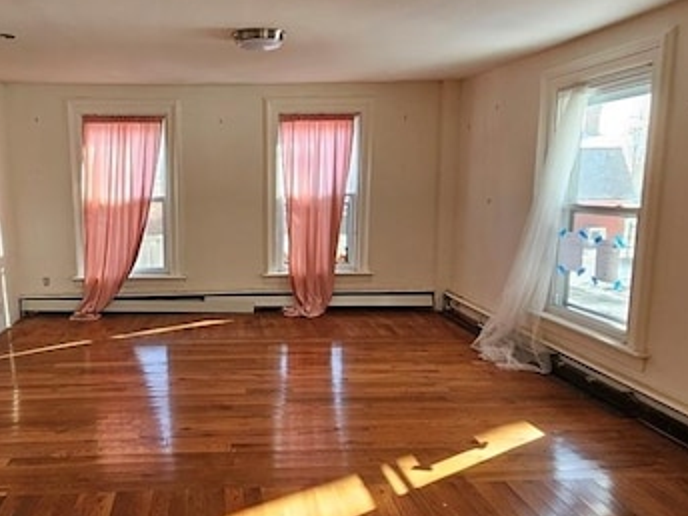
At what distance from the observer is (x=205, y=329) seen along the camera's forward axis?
483 centimetres

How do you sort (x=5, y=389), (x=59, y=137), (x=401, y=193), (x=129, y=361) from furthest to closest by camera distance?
(x=401, y=193) → (x=59, y=137) → (x=129, y=361) → (x=5, y=389)

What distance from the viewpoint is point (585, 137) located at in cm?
403

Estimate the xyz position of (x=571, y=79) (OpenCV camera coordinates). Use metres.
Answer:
(1.46, -1.21, 3.99)

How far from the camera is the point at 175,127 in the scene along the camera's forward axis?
5.06 m

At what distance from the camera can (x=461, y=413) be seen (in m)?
3.38

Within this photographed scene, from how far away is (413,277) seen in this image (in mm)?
5907

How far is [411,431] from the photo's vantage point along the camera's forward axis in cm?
308

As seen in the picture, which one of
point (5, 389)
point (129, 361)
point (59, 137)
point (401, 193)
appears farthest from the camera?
point (401, 193)

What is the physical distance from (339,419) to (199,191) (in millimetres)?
3024

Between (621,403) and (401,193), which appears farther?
(401,193)

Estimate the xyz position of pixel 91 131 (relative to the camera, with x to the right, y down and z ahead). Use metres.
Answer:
(-2.50, -1.25, 4.80)

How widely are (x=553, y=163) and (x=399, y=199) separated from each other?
1.92m

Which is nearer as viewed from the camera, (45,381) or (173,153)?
(45,381)

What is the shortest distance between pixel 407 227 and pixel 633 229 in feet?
8.05

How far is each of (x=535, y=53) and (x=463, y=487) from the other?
10.6ft

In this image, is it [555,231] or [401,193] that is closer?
[555,231]

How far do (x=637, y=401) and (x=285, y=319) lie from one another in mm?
2937

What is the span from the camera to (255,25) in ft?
10.1

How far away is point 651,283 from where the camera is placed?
11.2 feet

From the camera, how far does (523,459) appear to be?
2878mm

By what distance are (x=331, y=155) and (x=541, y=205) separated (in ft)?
6.83

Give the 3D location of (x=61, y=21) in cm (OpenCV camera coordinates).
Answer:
(-161, -135, 273)
